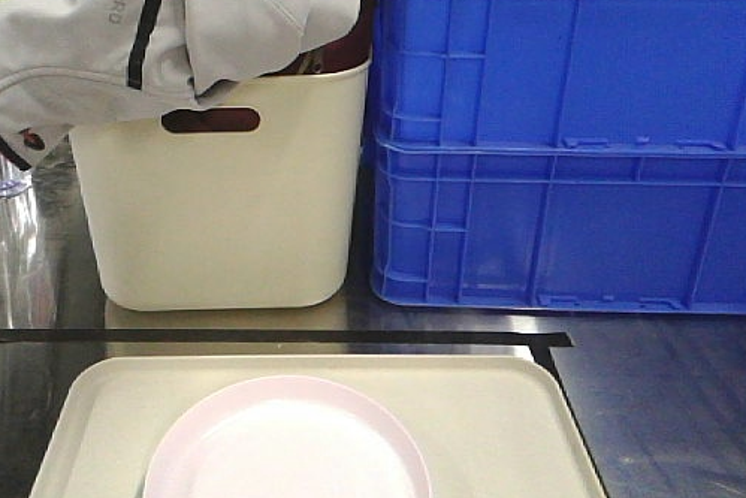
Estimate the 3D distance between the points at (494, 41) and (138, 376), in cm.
38.9
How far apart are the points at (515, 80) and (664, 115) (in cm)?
12.8
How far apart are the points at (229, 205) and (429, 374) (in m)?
0.213
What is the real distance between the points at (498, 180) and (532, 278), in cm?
11.1
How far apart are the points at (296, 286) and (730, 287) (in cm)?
38.5
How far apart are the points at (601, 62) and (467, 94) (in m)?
0.107
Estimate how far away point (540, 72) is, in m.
0.576
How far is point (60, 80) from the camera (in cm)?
46.9
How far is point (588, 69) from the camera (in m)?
0.575
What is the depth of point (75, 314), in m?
0.673
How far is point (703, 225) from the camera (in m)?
0.628
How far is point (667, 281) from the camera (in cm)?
65.9
